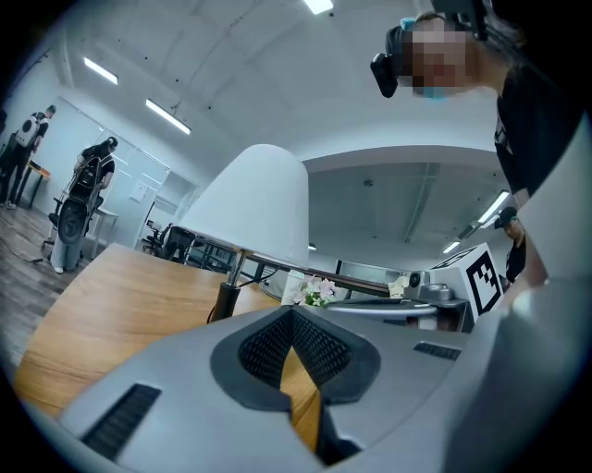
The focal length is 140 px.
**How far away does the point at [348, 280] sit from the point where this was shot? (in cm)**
Estimated at 81.5cm.

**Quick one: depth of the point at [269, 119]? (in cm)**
That's 229.6cm.

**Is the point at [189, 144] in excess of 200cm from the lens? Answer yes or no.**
yes

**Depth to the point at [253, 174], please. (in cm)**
The camera is 15.1cm from the point at [253, 174].

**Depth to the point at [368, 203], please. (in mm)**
Estimated at 3032mm.

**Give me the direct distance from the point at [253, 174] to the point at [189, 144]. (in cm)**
approx 479.4cm

